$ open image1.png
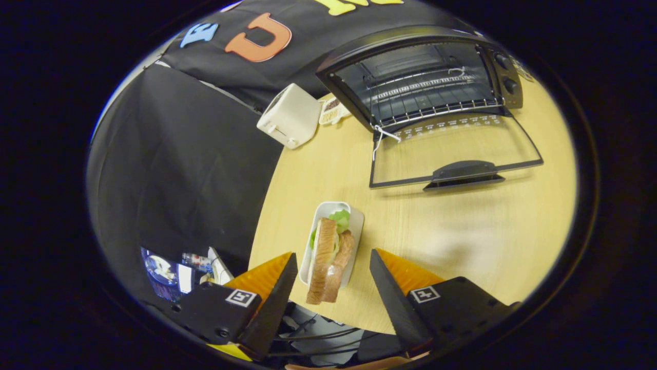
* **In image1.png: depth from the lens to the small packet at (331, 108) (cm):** 46
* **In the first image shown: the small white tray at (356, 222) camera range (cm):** 25
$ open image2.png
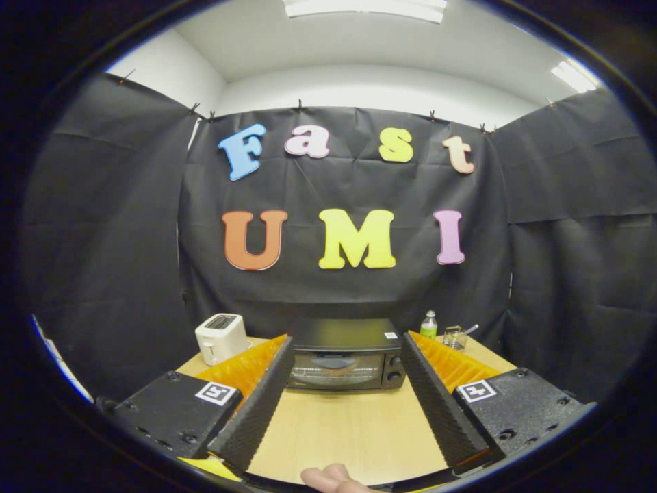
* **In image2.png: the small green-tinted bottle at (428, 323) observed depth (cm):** 67
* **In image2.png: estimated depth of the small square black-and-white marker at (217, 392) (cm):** 6
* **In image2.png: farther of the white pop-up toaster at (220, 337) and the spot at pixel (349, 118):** spot at pixel (349, 118)
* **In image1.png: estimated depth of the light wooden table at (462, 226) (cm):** 16
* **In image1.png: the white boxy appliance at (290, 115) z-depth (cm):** 39
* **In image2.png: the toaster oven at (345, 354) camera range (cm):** 46
